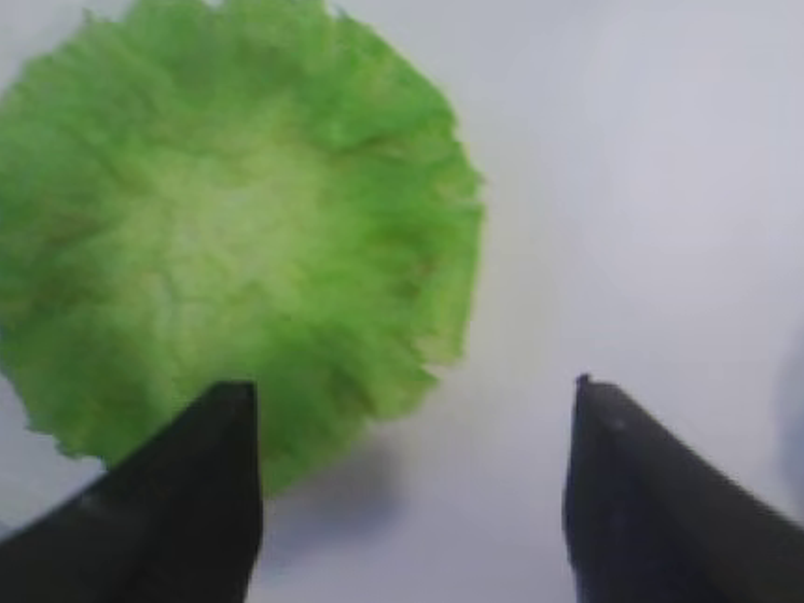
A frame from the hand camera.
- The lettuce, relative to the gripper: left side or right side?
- left
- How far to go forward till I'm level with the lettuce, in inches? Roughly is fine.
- 4 in
